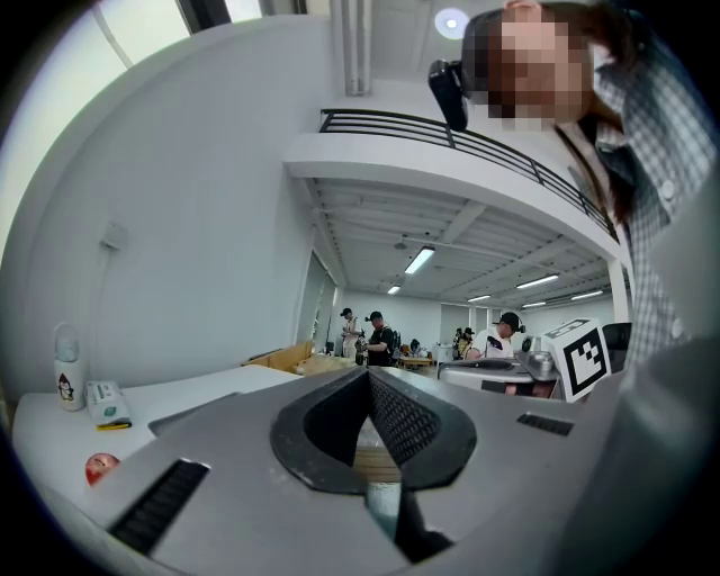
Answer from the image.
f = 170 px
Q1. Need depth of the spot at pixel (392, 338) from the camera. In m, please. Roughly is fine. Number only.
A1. 2.3

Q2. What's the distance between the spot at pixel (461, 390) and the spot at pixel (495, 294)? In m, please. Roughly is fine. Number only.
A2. 5.9

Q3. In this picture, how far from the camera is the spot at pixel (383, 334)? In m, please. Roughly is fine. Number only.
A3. 2.3

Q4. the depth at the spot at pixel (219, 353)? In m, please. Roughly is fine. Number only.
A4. 0.8

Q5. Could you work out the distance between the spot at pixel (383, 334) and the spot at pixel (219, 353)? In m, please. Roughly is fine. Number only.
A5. 1.9

